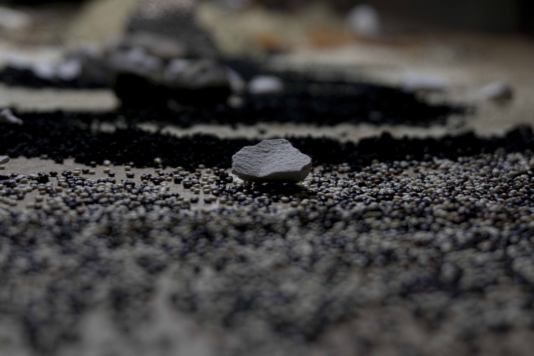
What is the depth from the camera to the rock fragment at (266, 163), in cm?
21.0
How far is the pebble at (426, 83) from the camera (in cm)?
37.5
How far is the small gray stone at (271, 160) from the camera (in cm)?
21.0
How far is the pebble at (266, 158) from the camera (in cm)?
21.0
